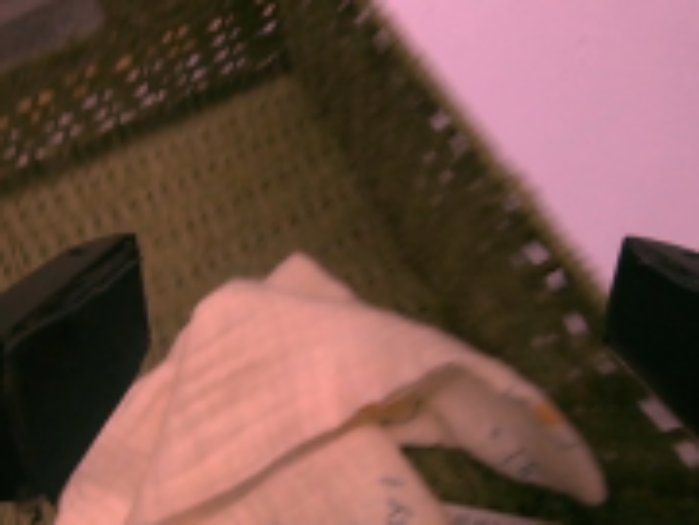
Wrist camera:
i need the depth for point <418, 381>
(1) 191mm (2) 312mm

(1)

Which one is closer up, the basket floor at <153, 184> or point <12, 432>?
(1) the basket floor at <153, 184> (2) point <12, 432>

(2)

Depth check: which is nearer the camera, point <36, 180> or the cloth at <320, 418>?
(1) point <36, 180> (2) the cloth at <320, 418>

(2)

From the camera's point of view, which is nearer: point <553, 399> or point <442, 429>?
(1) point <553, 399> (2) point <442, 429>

(1)

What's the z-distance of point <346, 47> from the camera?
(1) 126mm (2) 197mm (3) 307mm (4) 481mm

(2)

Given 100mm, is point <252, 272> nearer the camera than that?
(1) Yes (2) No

(2)

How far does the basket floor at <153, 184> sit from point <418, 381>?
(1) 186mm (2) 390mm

(1)

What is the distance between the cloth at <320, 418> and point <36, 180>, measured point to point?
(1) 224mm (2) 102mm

(1)

